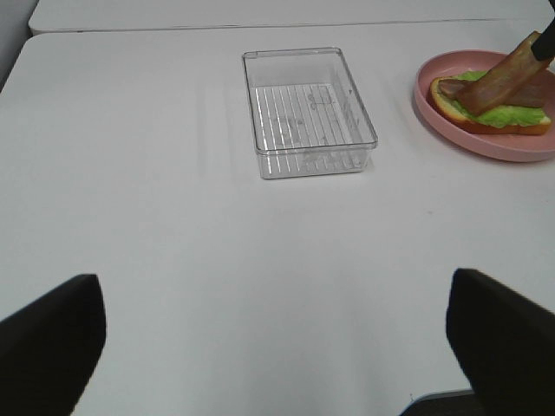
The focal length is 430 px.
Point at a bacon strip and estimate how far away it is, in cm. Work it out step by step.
Position in the image: (519, 67)
Edges: (497, 65), (517, 90)
Apparent size = sqrt((517 - 497)**2 + (90 - 65)**2) = 32 px
Physical size ~ 3.9 cm
Depth = focal length * physical size / apparent size = 430 * 3.9 / 32 = 52.4 cm
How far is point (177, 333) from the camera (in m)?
0.363
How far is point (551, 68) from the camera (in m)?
0.633
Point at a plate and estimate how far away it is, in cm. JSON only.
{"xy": [513, 147], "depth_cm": 48.5}
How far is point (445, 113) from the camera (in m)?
0.539
